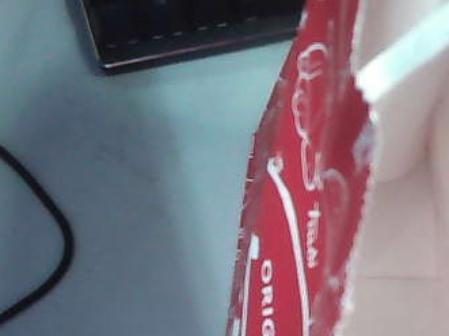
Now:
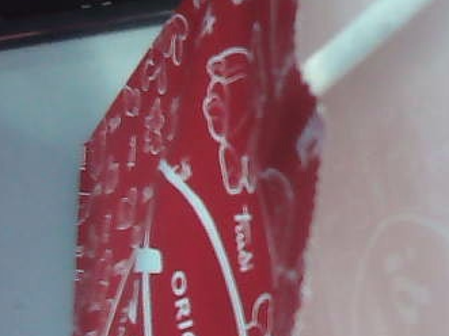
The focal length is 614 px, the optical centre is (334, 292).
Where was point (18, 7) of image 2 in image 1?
[271, 7]
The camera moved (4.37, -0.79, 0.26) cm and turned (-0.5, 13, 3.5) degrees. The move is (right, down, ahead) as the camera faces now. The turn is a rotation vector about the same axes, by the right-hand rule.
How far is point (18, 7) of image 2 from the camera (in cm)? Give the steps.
Same point in image 1: (271, 7)
Lens distortion: small
With the camera's turn undone = (271, 7) rotated by (0.5, -13, -3.5) degrees = (105, -6)
Parallax in x = 105 - 18 = 87 px
Pixels from centre = 105 - 334 = -229 px
Depth = (focal length * move right - pixels from centre * move ahead) / parallax = (614 * 4.37 - (-229) * 0.26) / 87 = (2683.18 - (-59.54)) / 87 = 2742.72 / 87 = 31.5 cm
